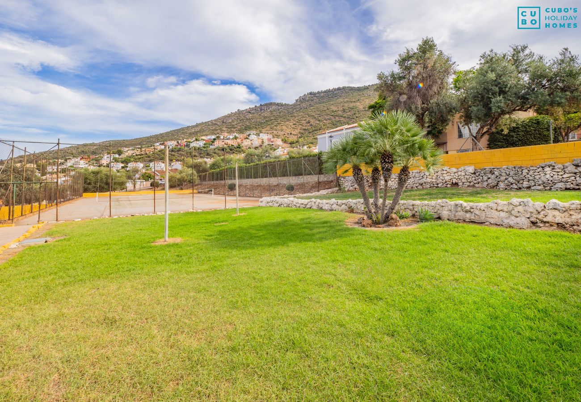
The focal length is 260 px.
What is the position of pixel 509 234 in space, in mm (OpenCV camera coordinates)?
(4571, 694, 5336)

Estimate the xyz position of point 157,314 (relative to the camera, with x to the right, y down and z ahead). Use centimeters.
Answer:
(-161, 137, 310)

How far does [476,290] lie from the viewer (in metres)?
3.31

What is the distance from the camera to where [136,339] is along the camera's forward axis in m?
2.60

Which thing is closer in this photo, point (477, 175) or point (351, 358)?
point (351, 358)

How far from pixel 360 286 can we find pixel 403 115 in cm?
577

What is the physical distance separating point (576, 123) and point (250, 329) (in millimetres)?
29787

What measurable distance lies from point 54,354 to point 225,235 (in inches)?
203

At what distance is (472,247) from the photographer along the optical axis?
15.9 feet

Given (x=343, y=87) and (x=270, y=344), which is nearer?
(x=270, y=344)

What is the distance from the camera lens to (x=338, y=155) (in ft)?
26.6

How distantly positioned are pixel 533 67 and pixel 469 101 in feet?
10.6

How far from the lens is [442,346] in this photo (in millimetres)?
2334

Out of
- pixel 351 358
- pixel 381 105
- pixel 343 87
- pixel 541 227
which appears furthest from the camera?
pixel 343 87

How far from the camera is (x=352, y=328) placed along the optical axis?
8.71 ft

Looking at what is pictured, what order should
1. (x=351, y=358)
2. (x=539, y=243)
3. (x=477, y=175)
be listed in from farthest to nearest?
(x=477, y=175) > (x=539, y=243) > (x=351, y=358)

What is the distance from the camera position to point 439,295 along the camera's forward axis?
10.6 feet

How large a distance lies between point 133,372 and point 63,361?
28.8 inches

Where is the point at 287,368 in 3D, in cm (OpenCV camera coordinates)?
(-3, 140, 214)

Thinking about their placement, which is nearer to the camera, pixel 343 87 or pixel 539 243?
pixel 539 243

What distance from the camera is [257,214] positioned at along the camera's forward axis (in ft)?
37.9

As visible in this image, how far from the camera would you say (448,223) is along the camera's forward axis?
6.60m

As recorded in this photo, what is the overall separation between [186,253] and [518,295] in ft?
18.9
